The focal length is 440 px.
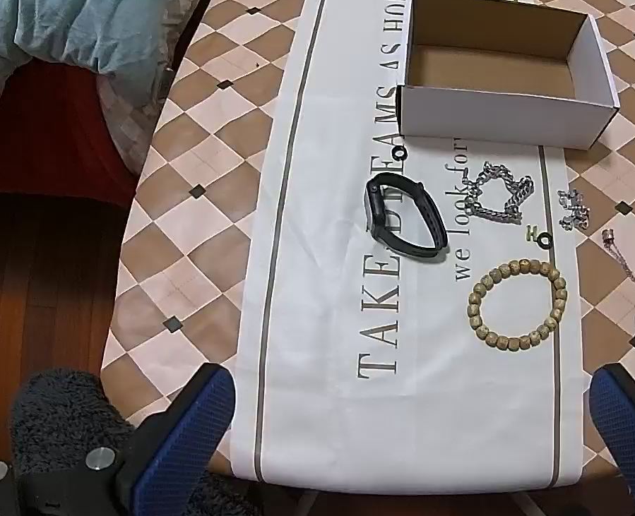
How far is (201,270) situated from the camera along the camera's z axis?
359 millimetres

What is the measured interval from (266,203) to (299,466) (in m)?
0.213

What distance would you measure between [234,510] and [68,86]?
0.514 metres

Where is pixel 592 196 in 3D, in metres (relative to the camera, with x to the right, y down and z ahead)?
(0.234, -0.053, 0.317)

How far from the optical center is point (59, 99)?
488 mm

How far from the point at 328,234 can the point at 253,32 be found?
0.863 ft

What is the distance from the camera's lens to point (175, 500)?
0.083 m

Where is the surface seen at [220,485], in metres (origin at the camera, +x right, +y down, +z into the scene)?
(-0.083, 0.173, 0.298)

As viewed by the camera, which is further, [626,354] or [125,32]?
[125,32]

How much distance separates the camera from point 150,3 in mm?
414

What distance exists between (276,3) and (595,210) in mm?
413

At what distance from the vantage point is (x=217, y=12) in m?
0.461

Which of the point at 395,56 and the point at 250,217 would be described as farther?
the point at 395,56

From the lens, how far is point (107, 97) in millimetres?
483

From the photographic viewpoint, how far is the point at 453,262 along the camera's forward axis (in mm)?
323

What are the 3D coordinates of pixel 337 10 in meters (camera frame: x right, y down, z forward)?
(0.011, -0.274, 0.429)

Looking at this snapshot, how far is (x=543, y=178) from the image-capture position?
33.1 cm

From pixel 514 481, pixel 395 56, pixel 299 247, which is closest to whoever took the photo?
pixel 514 481

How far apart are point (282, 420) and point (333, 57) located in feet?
1.111

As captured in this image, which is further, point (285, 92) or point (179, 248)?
point (285, 92)

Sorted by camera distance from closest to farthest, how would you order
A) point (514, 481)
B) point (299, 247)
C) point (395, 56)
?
1. point (514, 481)
2. point (299, 247)
3. point (395, 56)

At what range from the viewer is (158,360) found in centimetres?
34.0

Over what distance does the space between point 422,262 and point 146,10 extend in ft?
1.345
